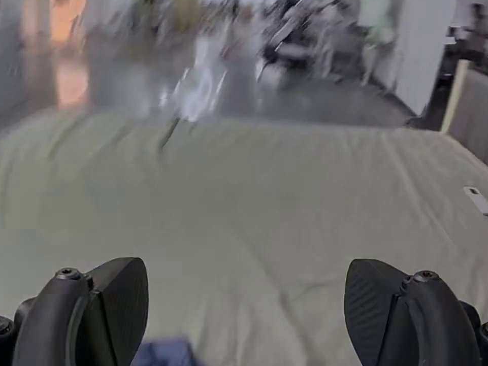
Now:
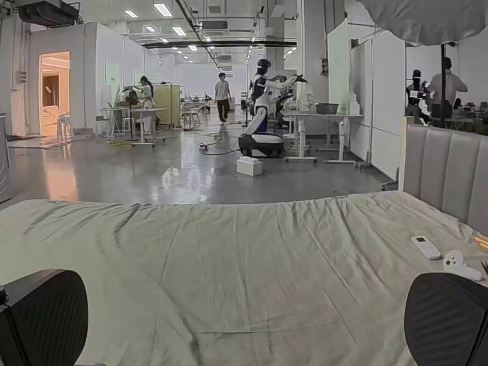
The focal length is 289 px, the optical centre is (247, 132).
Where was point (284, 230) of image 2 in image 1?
[343, 161]
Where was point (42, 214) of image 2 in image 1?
[65, 131]
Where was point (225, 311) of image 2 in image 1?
[304, 257]
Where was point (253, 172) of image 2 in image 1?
[278, 85]
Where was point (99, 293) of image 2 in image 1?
[155, 234]
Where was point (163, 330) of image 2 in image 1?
[242, 281]
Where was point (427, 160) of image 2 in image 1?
[479, 112]
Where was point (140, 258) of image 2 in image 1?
[195, 185]
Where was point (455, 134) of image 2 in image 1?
out of view
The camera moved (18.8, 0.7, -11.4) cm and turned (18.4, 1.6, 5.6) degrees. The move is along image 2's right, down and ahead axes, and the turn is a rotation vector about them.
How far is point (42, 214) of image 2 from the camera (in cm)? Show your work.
Same point in image 1: (65, 131)
Lens distortion: too large to triangulate
Estimated depth ≈ 99.8 cm
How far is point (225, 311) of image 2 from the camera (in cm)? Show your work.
Same point in image 1: (304, 257)
Lens distortion: too large to triangulate
Estimated depth ≈ 57.1 cm
